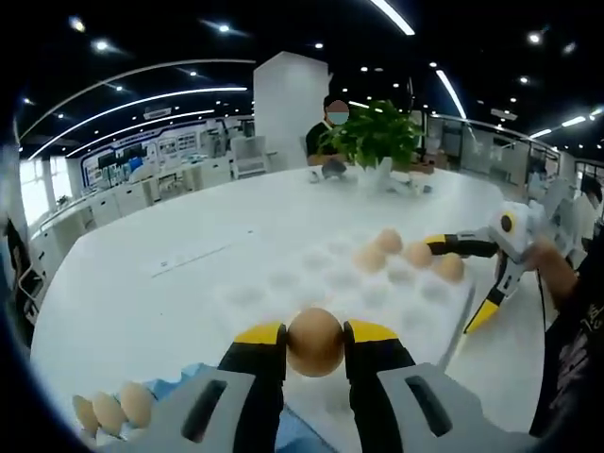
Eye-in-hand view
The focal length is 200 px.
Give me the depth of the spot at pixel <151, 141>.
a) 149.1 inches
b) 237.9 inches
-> a)
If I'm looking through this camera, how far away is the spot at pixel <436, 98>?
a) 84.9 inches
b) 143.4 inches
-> b)
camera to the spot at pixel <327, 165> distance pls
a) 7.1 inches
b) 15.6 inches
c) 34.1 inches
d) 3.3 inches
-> c)
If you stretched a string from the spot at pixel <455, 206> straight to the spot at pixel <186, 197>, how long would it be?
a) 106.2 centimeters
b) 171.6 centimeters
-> a)
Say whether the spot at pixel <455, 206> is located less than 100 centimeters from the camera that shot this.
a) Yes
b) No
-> a)
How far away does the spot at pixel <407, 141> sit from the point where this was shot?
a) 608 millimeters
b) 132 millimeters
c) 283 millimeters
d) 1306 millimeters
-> a)
